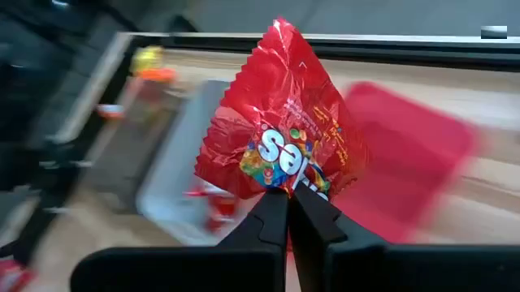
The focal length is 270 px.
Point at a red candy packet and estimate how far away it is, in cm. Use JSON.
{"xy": [284, 140], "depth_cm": 10.2}
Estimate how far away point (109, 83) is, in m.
0.643
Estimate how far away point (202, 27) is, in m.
2.137
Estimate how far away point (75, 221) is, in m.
0.528
